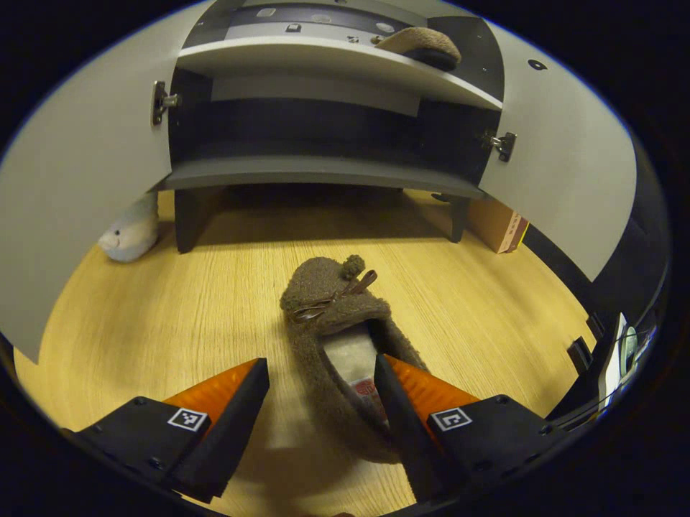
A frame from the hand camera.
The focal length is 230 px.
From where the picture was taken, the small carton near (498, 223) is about 41.5 centimetres away.
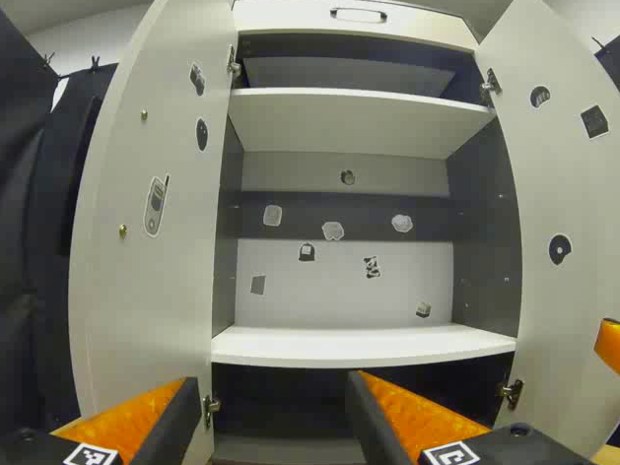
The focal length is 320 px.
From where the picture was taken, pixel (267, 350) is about 42.5 centimetres away.
